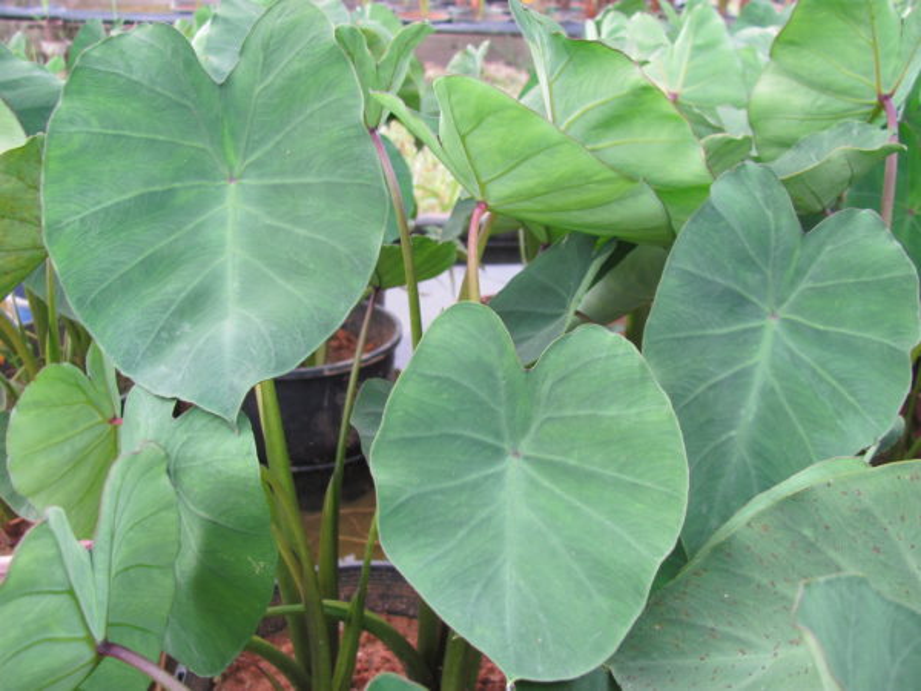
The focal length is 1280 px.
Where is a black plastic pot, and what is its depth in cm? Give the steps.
Location: (326, 412)
Endpoints: (301, 507), (378, 306)
Size in pixels = sqrt((378 - 301)**2 + (507 - 306)**2) = 215 px
Physical size ~ 25.5 cm
Depth = focal length * physical size / size in pixels = 1280 * 25.5 / 215 = 151.8 cm
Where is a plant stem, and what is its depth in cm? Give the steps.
Location: (335, 479)
Endpoints: (335, 654), (375, 292)
Size in pixels = sqrt((375 - 335)**2 + (654 - 292)**2) = 364 px
Physical size ~ 28.9 cm
Depth = focal length * physical size / size in pixels = 1280 * 28.9 / 364 = 101.6 cm
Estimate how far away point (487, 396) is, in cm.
78.7
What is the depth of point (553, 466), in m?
0.778
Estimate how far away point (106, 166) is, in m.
0.816
